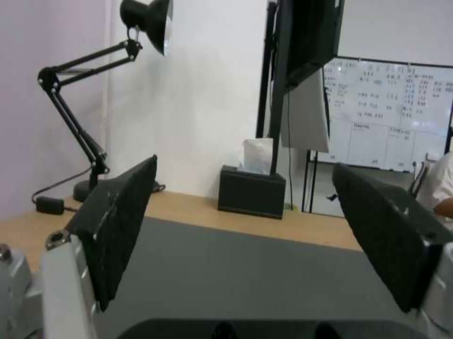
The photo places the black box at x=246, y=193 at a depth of 69.7cm.
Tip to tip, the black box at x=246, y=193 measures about 19.7cm.
